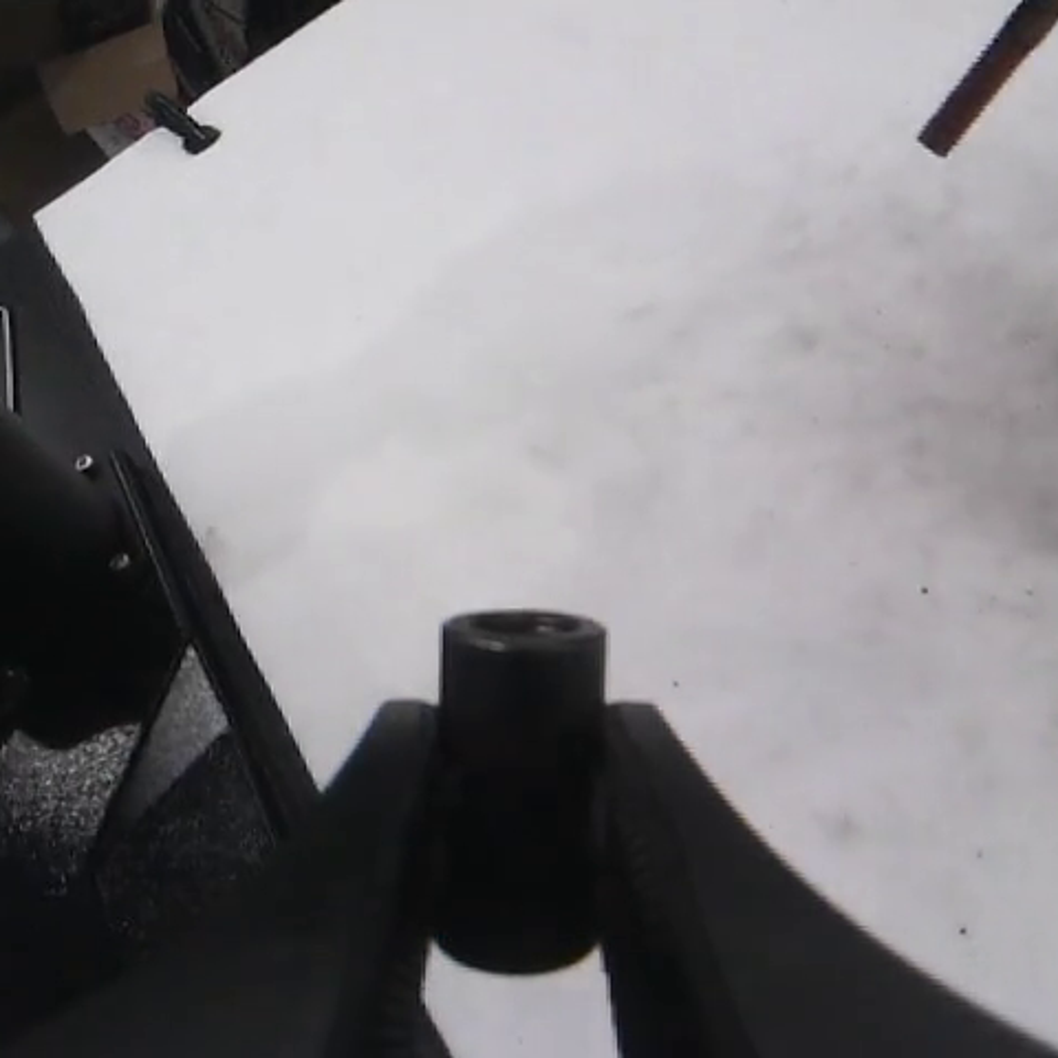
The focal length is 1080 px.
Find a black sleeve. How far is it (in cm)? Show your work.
Pixel: (523, 662)
Opposite edges: (512, 973), (524, 612)
Span in the image = sqrt((524 - 512)^2 + (973 - 612)^2) = 361 px
Actual span: about 3.6 cm
Distance from the camera = focal length * actual span / span in the image = 1080 * 3.6 / 361 = 10.8 cm
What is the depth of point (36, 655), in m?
0.437
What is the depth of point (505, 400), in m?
0.442
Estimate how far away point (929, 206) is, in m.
0.421
